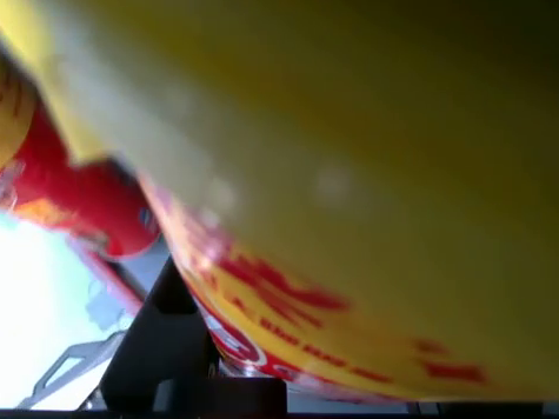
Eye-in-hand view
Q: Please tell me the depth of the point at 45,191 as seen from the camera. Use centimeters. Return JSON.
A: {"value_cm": 20.3}
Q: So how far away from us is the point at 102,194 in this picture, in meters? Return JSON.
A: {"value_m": 0.250}
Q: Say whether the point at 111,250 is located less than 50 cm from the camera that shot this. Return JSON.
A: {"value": true}
